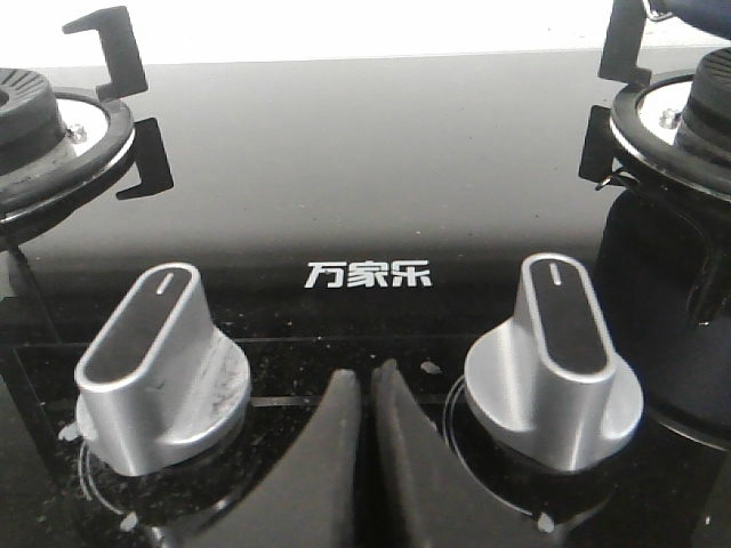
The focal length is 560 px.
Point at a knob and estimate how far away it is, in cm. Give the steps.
Location: (161, 370)
Edge pixels: (114, 309), (196, 456)
Span in the image = √((196 − 114)² + (456 − 309)²) = 168 px
Actual span ≈ 4.3 cm
Depth = focal length × actual span / span in the image = 560 × 4.3 / 168 = 14.3 cm
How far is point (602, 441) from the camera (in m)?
0.131
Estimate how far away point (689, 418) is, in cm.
16.1
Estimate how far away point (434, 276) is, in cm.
22.1
